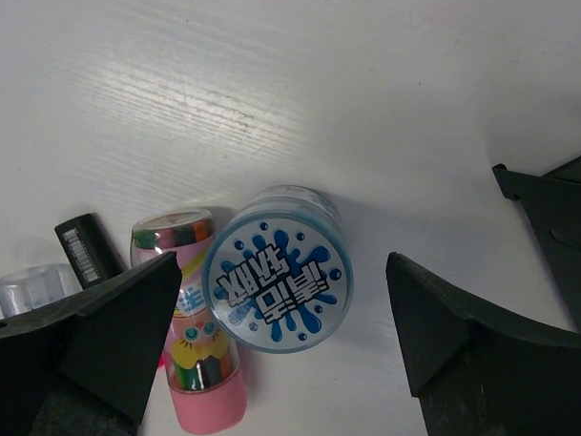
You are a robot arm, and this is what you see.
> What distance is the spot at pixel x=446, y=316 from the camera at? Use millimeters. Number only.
89
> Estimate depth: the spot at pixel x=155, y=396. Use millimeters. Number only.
252
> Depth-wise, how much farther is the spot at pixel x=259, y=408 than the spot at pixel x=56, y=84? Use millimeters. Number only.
37
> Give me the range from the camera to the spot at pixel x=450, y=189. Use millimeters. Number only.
209
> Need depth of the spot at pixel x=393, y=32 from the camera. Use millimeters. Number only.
193
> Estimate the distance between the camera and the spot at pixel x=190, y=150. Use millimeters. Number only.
214
